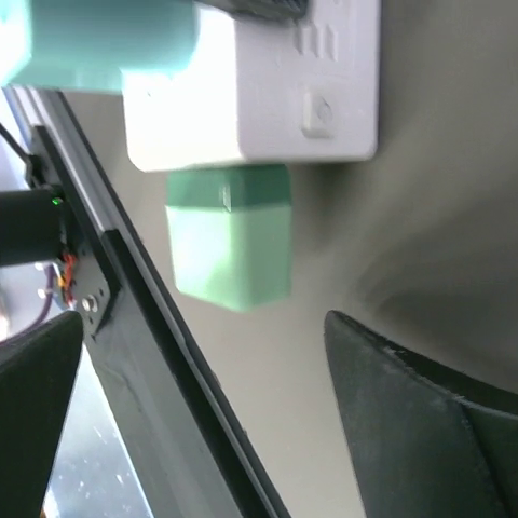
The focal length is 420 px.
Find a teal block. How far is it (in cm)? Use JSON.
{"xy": [46, 43], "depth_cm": 8.9}
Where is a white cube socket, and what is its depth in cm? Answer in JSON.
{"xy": [268, 92], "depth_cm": 10.7}
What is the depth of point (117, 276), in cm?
31.4
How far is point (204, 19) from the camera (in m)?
0.105
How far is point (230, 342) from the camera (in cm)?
21.9
